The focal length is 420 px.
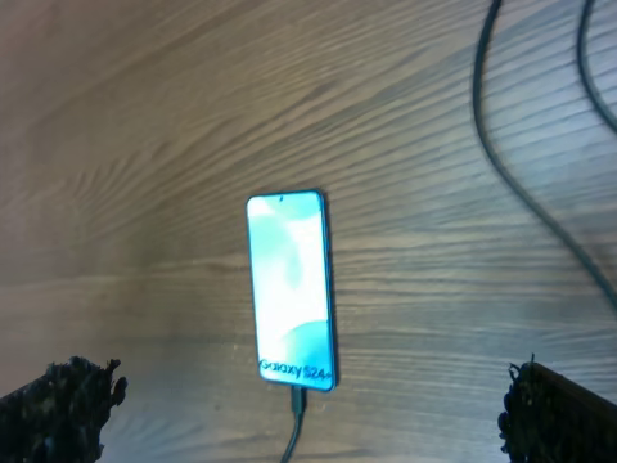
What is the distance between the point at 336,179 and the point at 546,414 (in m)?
0.25

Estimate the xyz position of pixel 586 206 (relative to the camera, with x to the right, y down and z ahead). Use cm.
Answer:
(16.1, -1.4, 23.8)

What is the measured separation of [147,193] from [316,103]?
8.39 inches

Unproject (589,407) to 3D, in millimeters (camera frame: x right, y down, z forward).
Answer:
(48, 30, 70)

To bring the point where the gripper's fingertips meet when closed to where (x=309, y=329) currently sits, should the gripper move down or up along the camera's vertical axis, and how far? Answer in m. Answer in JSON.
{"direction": "down", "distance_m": 0.044}

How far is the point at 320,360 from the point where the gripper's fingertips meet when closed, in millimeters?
243

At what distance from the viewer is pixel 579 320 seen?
244 mm

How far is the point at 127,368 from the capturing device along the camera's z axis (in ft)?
1.55

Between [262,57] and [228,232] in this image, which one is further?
[228,232]

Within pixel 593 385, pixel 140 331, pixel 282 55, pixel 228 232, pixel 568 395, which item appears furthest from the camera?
pixel 140 331

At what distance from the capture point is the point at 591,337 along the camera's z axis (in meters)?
0.24

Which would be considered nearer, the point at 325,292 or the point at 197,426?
the point at 325,292

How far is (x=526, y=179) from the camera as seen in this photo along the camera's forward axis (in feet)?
0.83

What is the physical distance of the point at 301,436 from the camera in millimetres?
355

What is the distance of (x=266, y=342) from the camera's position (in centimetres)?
35.6

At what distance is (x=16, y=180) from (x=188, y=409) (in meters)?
0.40

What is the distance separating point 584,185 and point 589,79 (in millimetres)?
60

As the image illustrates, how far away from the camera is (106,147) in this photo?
462 millimetres

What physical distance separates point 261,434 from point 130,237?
244 mm

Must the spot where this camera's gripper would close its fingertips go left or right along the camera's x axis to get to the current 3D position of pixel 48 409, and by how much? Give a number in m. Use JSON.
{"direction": "left", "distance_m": 0.047}

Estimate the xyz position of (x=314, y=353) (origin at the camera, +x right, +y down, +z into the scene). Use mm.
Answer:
(5, 96, 331)

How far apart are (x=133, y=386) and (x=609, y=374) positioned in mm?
448

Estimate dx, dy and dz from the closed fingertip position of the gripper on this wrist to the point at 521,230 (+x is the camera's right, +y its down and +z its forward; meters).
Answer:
(0.131, -0.035, 0.161)

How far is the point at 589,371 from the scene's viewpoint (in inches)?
9.57

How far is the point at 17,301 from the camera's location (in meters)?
0.60

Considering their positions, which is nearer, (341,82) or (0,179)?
(341,82)

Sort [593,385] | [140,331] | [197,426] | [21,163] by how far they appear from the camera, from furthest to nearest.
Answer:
[21,163] > [140,331] > [197,426] > [593,385]
